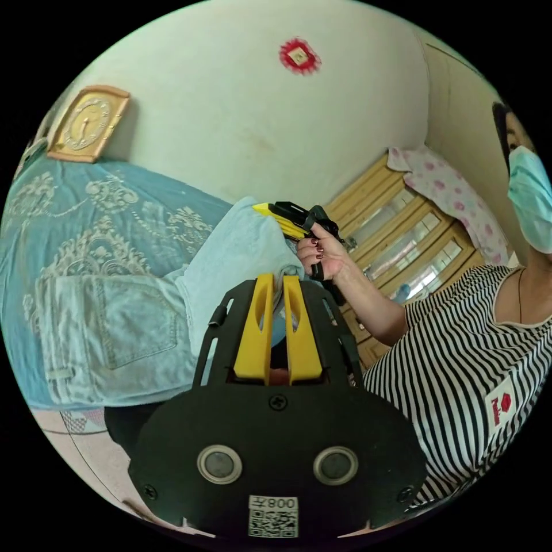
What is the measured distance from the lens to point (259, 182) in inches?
52.30

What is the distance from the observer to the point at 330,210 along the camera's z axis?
76.79 inches

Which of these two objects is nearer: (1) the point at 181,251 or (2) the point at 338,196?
(1) the point at 181,251

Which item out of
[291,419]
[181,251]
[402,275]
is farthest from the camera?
[402,275]

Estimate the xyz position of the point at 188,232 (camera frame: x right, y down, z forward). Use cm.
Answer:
(-45.8, -25.3, 72.5)

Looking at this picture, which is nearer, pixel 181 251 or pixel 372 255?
pixel 181 251

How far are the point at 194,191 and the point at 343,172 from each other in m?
1.707

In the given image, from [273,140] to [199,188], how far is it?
725 mm

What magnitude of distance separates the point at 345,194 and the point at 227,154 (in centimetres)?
154.4

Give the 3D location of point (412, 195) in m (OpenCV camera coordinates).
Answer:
(1.698, -1.104, 1.447)

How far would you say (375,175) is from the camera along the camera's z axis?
163.9 centimetres

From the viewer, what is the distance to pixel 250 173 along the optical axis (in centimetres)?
121.4

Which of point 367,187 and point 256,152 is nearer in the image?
point 256,152

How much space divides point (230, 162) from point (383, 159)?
6.672ft

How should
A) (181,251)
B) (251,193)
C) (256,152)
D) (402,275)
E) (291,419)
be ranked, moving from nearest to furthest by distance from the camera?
1. (291,419)
2. (181,251)
3. (256,152)
4. (251,193)
5. (402,275)

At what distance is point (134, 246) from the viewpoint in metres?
0.449

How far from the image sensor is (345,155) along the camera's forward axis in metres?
1.411

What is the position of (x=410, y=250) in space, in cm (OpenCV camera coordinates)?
(163.1, -38.9, 159.2)

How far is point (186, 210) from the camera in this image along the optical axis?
2.670 ft

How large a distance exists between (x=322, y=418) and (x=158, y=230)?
32.02 inches

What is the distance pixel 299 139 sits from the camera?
3.564 feet

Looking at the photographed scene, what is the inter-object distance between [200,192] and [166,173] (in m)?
0.319

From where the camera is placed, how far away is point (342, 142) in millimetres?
1244
